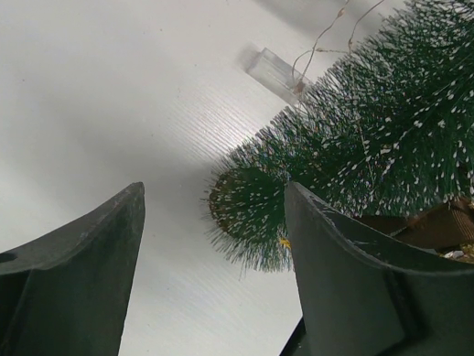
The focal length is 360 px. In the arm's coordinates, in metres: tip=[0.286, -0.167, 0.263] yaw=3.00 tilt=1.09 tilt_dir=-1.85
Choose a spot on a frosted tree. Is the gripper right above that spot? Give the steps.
Frosted tree: at (399, 133)
Where the gripper would land: (154, 206)
Gap right in the picture ≈ 0.079 m
Gap up in the picture ≈ 0.024 m
Picture right, in the arm's axes = (cos(yaw), sin(yaw)) = (cos(3.00), sin(3.00)) = (-0.990, 0.141)
Picture up, in the arm's axes = (-sin(yaw), cos(yaw)) = (-0.141, -0.990)
Move = gap right × picture right + gap up × picture up = 0.079 × (-0.990, 0.141) + 0.024 × (-0.141, -0.990) = (-0.082, -0.013) m
New position = tip + move = (0.286, -0.167) + (-0.082, -0.013) = (0.204, -0.180) m
Length of the move = √((-0.082)² + (-0.013)²) = 0.083 m
Lined up (within 0.02 m)? 0.083 ≥ 0.02, so no
